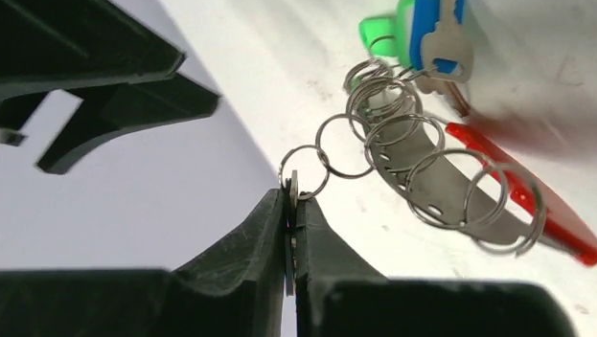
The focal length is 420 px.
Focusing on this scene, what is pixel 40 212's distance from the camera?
0.651 m

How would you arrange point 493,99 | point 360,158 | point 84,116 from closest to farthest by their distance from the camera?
point 493,99 < point 84,116 < point 360,158

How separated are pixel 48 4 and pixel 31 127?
2.026 ft

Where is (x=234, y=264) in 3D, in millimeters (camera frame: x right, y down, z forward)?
(-13, 19, 82)

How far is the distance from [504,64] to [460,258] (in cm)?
17.8

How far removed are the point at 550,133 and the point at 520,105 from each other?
1.8 centimetres

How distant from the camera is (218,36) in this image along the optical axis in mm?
566

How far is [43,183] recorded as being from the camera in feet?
2.181

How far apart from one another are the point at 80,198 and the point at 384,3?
0.609 meters

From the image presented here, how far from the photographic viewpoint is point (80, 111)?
10.19 inches

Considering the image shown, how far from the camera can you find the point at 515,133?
197mm

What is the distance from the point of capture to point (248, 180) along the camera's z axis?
2.376ft

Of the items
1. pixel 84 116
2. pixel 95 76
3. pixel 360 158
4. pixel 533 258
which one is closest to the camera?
pixel 95 76

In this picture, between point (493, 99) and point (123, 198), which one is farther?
point (123, 198)

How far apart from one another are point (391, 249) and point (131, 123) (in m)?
0.284

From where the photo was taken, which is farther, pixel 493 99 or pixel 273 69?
pixel 273 69

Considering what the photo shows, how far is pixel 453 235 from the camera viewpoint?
0.303 m

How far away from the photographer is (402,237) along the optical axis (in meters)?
0.388

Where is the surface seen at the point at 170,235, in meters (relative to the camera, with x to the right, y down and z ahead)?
(-0.206, 0.107, 0.675)

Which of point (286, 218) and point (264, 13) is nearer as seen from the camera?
point (286, 218)

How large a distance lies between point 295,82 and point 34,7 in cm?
26.2

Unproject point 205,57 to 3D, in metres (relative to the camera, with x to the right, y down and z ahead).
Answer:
(-0.157, -0.188, 0.698)

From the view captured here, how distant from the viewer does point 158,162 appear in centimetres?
70.6
